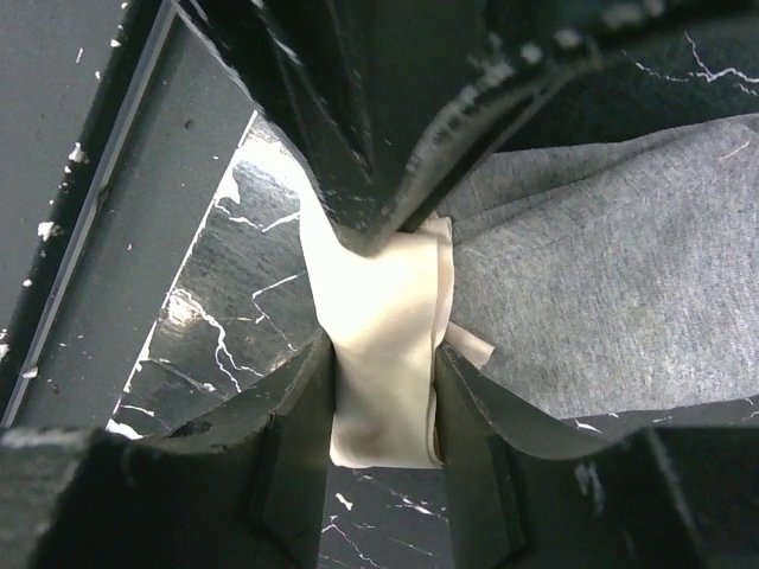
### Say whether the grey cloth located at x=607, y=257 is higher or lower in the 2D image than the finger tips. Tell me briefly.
The grey cloth located at x=607, y=257 is higher in the 2D image.

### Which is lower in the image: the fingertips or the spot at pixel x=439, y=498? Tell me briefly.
The spot at pixel x=439, y=498 is lower in the image.

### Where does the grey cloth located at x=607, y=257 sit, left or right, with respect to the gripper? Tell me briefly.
Going by the photo, right.

